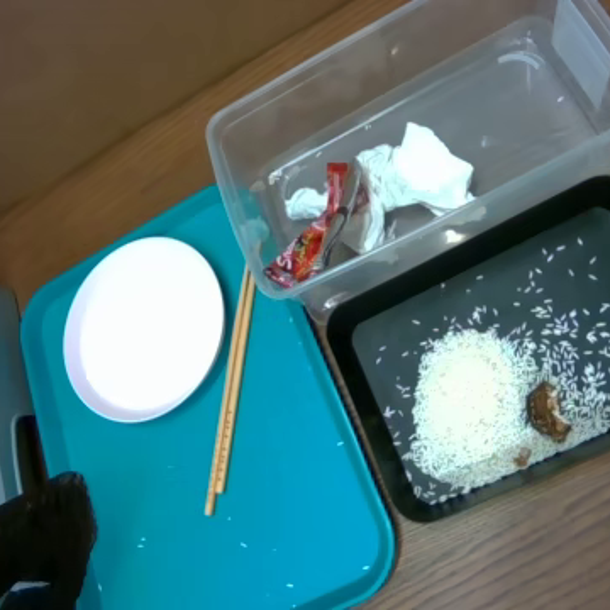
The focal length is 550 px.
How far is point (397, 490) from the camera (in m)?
0.444
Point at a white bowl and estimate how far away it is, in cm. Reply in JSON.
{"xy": [148, 312], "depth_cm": 56.5}
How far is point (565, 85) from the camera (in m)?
0.490
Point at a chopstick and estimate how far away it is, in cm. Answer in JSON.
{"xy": [239, 341], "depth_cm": 52.7}
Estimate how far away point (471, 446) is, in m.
0.442
